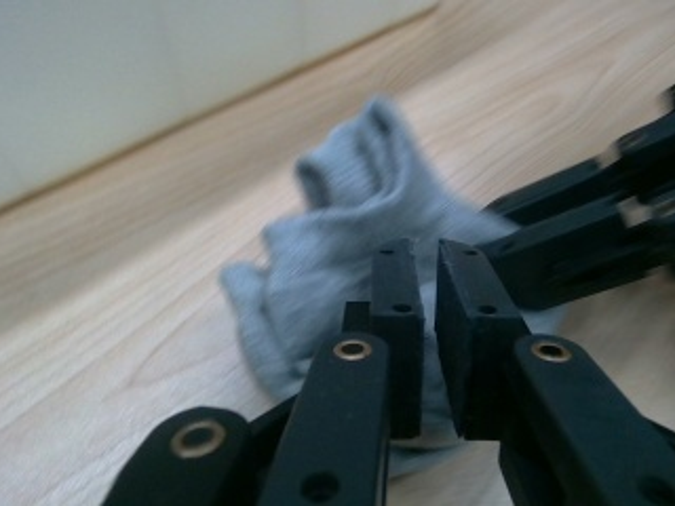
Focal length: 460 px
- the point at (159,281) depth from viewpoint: 0.14 meters
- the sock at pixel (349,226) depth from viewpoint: 0.10 meters
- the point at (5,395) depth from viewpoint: 0.12 meters
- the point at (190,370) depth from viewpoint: 0.12 meters
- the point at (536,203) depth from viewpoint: 0.11 meters
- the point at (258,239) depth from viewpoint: 0.15 meters
